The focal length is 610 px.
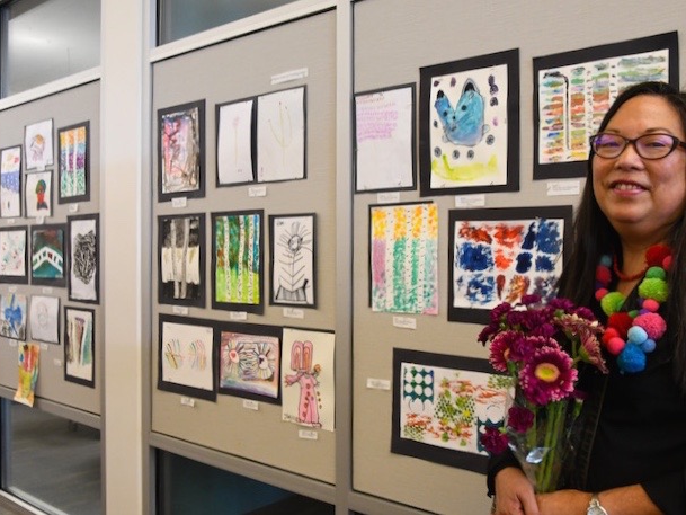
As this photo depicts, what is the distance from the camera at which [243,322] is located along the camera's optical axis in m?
2.35

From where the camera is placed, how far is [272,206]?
89.1 inches

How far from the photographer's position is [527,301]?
3.79ft

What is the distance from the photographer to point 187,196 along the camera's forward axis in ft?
8.40

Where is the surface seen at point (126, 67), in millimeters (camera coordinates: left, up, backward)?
(980, 862, -2765)

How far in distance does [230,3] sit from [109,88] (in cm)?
75

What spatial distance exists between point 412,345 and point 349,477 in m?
0.51

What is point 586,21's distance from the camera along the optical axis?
1.57m

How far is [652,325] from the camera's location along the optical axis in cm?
98

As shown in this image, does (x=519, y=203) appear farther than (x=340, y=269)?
No

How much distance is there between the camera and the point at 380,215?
6.44 feet

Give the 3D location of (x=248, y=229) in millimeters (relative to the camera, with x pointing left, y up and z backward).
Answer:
(360, 107, -2332)

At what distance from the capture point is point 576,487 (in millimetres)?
1061

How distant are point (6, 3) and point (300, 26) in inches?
94.5

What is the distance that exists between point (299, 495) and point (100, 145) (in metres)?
1.83

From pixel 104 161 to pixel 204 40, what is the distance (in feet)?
2.63

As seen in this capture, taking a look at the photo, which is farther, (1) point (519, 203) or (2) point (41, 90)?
(2) point (41, 90)

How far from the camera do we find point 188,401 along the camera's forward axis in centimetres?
256

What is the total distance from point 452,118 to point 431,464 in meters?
1.04

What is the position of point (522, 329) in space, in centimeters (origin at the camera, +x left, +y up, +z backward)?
(-30, -12, -105)

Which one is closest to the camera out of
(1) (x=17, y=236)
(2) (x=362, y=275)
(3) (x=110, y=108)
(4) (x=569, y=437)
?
(4) (x=569, y=437)

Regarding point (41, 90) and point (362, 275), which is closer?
point (362, 275)

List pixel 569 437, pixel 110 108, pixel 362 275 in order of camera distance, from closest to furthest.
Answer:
pixel 569 437
pixel 362 275
pixel 110 108
